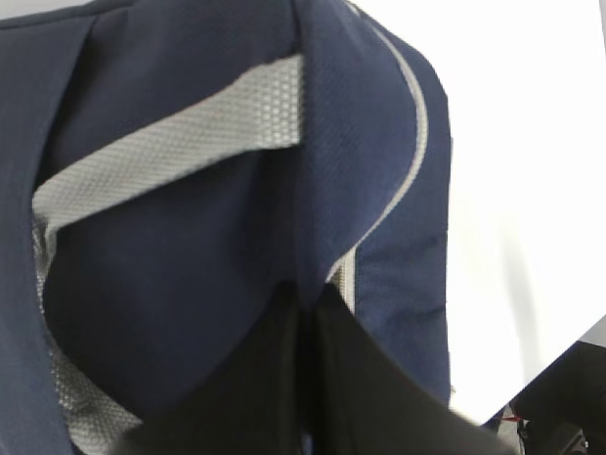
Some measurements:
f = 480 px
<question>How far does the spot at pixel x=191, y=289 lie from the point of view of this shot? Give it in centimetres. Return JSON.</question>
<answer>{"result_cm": 13.4}</answer>
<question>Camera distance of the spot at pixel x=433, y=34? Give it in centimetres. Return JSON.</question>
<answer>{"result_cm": 47.0}</answer>
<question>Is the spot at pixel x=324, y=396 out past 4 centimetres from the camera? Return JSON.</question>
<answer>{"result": true}</answer>
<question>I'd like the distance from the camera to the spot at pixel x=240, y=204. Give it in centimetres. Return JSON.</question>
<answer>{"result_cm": 12.9}</answer>
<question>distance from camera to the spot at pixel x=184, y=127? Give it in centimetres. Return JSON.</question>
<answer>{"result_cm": 11.6}</answer>
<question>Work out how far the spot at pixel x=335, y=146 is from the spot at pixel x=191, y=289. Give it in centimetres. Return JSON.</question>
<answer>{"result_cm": 5.6}</answer>
